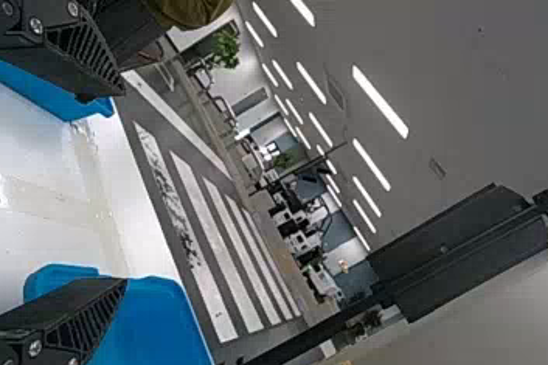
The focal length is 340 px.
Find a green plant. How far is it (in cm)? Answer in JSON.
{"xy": [224, 58], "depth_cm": 807.9}
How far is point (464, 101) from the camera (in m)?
3.025
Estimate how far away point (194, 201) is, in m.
3.818
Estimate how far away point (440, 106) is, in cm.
342.1
